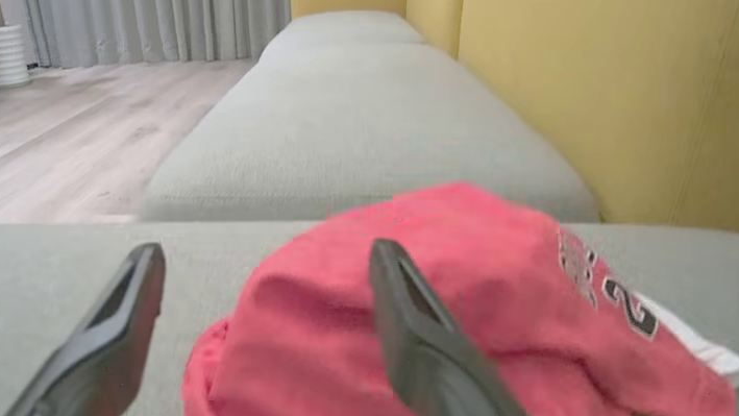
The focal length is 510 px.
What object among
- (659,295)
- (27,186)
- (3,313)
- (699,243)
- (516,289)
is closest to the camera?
(516,289)

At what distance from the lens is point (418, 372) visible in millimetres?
86

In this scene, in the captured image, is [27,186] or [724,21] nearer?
[724,21]

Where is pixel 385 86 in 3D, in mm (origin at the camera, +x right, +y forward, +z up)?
(26, 970, 223)

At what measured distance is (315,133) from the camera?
708mm

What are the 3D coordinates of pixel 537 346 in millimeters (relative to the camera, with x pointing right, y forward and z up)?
(69, 235, -59)

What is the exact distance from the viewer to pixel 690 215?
23.30 inches

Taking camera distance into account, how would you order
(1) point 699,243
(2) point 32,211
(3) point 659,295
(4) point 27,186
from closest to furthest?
(3) point 659,295 → (1) point 699,243 → (2) point 32,211 → (4) point 27,186

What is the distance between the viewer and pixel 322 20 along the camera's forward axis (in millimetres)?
2199

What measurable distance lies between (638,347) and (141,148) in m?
1.795

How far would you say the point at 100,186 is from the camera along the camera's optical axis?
144.5 cm

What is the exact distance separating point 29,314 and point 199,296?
11.0 centimetres

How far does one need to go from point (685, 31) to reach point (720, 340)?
1.156 ft

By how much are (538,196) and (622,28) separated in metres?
0.219

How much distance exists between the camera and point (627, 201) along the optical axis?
643 millimetres

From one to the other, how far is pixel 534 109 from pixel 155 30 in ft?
10.628

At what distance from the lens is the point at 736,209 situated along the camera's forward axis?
57.8cm

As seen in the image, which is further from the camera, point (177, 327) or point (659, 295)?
point (659, 295)

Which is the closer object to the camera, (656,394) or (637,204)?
(656,394)

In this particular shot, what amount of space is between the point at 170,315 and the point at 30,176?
1.551 metres

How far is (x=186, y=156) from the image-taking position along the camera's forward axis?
2.203 feet

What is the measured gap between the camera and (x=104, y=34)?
11.143 feet

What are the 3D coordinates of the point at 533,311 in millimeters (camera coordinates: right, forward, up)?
(67, 235, -44)
